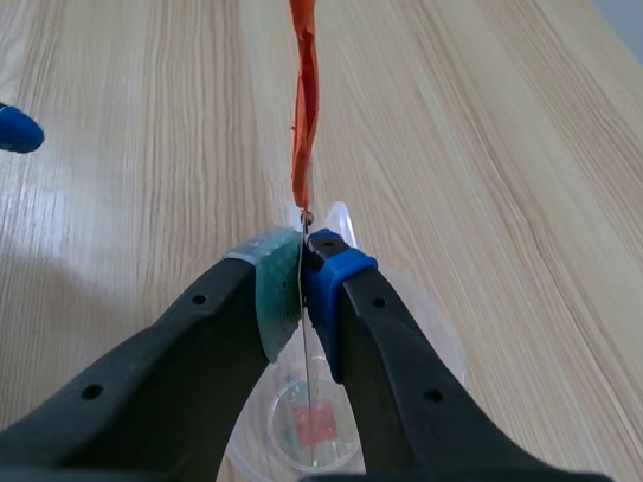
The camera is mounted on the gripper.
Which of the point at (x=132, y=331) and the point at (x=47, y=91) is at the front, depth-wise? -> The point at (x=132, y=331)
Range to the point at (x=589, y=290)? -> About 30.1 centimeters
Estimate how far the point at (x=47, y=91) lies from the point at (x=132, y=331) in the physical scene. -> About 20.7 centimeters
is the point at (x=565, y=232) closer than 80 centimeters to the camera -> Yes
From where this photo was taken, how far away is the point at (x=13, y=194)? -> About 29.5 centimeters
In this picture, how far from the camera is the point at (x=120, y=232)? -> About 28.8 centimeters
